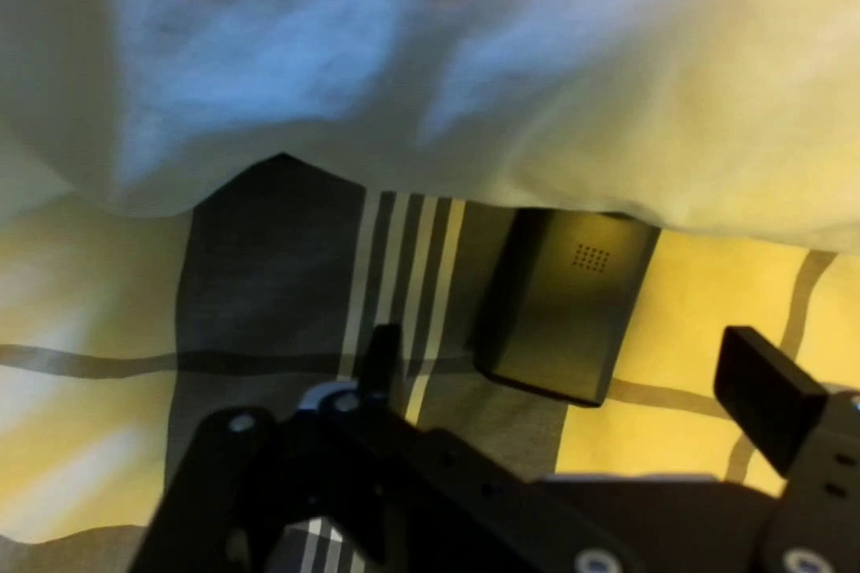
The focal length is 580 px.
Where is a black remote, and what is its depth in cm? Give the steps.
Location: (571, 318)
Edge pixels: (494, 276), (628, 321)
Size in the image = sqrt((628 - 494)**2 + (321 - 276)**2) = 141 px
Actual size ~ 5.1 cm
Depth = focal length * actual size / size in the image = 580 * 5.1 / 141 = 21.0 cm
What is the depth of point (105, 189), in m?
0.150
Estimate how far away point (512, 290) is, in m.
0.209
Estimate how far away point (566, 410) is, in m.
0.235
